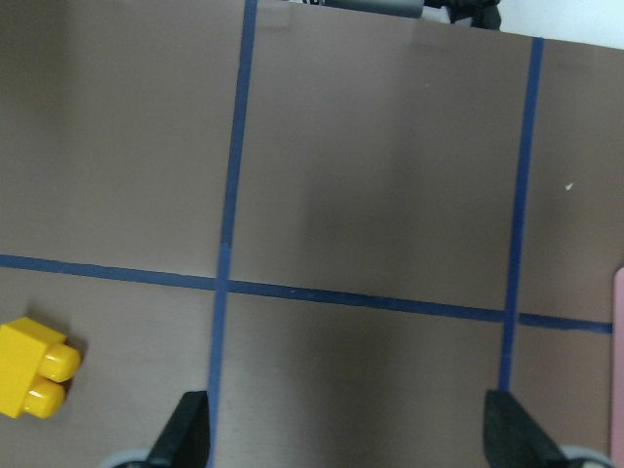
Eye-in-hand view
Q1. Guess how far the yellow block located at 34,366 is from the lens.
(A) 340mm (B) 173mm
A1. (A)

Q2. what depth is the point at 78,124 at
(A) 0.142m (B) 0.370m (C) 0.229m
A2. (B)

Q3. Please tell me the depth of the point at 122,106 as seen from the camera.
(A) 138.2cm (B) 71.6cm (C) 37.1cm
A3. (C)

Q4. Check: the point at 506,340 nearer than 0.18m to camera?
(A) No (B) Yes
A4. (A)

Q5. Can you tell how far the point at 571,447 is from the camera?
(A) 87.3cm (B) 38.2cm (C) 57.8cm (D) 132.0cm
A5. (B)

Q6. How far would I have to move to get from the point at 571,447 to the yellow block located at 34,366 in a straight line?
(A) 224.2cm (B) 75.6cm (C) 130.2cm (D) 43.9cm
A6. (D)

